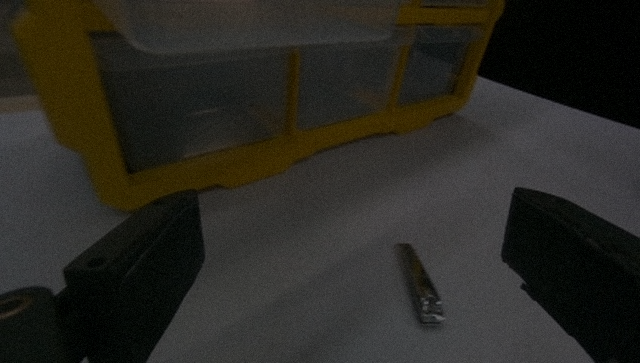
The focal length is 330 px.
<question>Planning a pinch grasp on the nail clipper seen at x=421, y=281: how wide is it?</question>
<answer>~0.013 m</answer>
